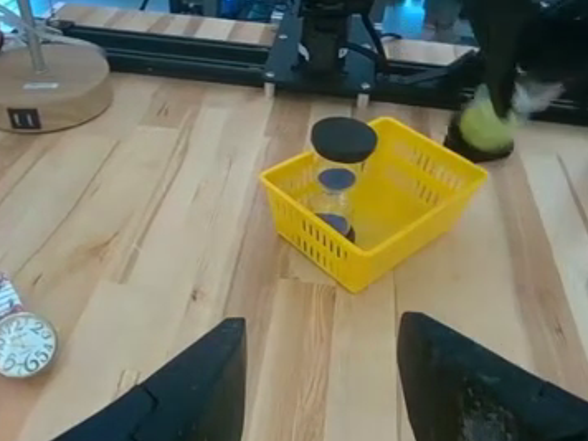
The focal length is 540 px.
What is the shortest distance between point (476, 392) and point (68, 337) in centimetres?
33.5

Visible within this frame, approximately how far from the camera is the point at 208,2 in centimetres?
193.5

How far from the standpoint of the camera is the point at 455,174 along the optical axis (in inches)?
17.63

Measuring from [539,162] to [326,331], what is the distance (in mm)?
322

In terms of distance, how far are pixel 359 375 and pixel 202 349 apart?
0.28m

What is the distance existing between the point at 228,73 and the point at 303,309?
0.35 metres

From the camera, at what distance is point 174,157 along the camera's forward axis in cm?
51.6

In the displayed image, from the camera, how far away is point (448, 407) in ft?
0.27

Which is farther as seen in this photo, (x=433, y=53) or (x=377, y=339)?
(x=433, y=53)

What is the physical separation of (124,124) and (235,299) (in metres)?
0.26

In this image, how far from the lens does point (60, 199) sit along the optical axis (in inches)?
18.09

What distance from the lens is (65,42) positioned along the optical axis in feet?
1.98

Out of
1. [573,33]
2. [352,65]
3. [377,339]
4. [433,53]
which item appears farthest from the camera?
[433,53]

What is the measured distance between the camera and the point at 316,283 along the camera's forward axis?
1.335 feet

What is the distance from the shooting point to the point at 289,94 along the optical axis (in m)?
0.62

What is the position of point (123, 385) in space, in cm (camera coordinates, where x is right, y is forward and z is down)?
(-10.8, 32.9, 10.4)

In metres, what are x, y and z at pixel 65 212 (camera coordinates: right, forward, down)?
(-0.194, 0.447, -0.007)

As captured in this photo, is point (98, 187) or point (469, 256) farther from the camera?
point (98, 187)

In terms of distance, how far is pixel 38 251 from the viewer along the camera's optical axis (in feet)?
1.34

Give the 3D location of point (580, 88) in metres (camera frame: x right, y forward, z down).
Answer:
(0.162, 0.309, -0.075)

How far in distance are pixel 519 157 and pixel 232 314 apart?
35.5 cm

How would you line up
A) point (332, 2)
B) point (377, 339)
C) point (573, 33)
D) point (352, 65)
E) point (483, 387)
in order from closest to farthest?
point (483, 387) → point (573, 33) → point (377, 339) → point (332, 2) → point (352, 65)

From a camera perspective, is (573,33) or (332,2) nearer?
(573,33)
